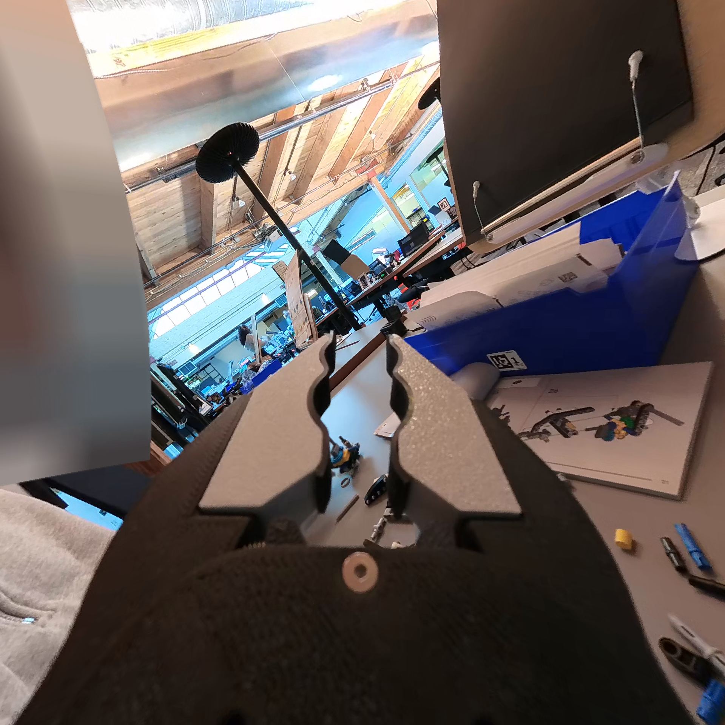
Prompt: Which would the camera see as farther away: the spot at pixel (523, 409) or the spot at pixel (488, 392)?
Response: The spot at pixel (488, 392).

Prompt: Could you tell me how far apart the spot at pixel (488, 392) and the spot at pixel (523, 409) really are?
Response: 0.066 m.

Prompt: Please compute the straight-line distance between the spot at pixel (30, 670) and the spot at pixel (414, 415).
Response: 0.290 m.

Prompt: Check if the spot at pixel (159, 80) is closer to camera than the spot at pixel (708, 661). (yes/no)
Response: No.

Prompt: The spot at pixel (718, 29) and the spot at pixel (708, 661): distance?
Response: 0.445 m.

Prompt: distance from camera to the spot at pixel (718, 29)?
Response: 0.251 m.

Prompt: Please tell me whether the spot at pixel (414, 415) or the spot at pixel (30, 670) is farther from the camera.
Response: The spot at pixel (30, 670).

